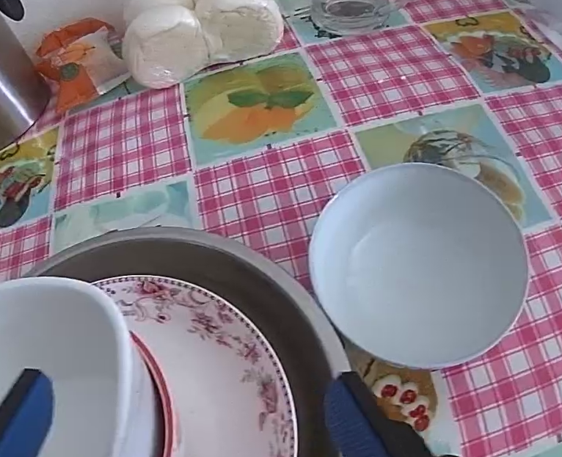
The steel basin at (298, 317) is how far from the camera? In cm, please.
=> 20.5
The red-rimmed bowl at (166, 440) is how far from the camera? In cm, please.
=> 14.6
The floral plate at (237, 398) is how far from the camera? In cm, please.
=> 20.7
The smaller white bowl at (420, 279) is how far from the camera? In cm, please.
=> 24.0
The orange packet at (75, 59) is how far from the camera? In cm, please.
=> 39.1
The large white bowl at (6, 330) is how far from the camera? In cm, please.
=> 16.0
